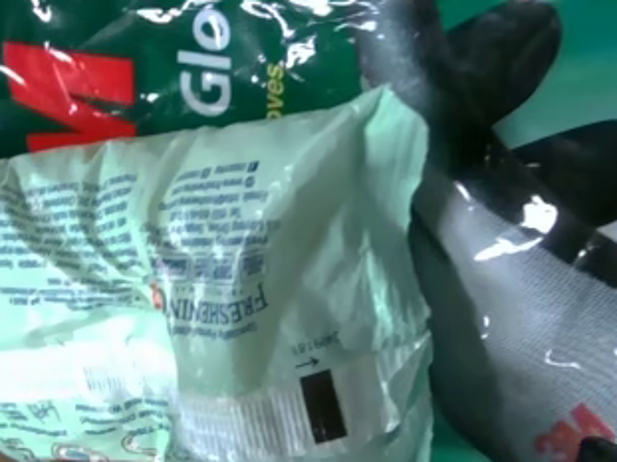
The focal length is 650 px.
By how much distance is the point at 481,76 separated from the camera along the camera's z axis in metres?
0.09

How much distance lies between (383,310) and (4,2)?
91 mm

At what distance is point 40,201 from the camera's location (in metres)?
0.12

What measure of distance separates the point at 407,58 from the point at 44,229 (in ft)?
0.23

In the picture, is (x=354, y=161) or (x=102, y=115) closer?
(x=354, y=161)

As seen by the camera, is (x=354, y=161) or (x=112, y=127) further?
(x=112, y=127)

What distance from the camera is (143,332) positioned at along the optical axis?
10.9cm

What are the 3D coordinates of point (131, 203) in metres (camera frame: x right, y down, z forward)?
(-0.029, -0.005, 0.102)

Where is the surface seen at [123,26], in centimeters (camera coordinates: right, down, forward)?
(-3.3, -3.6, 11.2)

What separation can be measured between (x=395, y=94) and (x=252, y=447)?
0.06 meters

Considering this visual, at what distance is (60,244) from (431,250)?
6.4cm

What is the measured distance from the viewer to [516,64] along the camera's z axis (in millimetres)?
88

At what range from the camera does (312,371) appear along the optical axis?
95mm

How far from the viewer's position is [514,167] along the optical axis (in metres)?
0.09

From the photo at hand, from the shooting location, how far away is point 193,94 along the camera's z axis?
0.11 meters

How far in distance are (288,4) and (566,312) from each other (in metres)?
0.06

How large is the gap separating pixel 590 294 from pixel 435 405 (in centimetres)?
3.5

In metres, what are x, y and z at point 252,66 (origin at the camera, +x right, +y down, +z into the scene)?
(-0.009, -0.027, 0.106)

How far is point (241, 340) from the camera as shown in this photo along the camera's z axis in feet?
0.30

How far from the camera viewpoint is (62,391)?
122 mm
